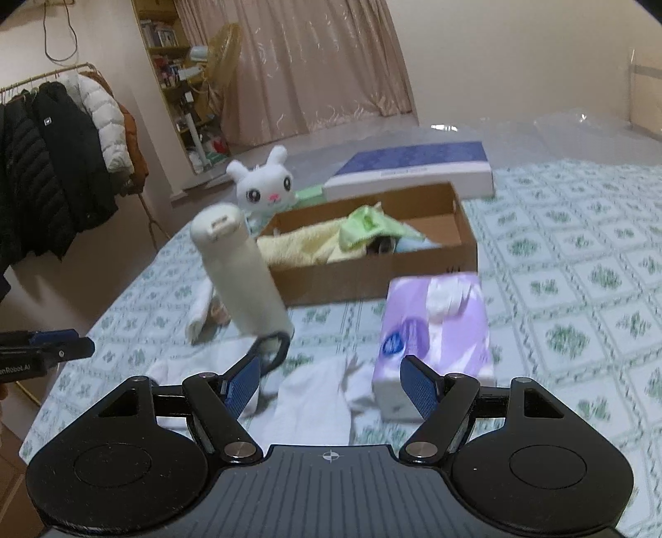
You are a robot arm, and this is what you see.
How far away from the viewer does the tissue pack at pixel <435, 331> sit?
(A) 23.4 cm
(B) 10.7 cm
(A)
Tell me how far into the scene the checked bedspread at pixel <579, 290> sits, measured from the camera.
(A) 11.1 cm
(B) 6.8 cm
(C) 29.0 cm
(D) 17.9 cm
(C)
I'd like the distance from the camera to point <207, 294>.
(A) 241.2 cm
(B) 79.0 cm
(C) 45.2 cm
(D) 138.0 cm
(C)
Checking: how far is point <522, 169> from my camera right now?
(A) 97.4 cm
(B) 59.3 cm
(B)
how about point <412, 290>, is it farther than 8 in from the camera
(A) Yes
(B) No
(A)
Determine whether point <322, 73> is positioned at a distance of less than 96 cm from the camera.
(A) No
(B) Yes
(A)
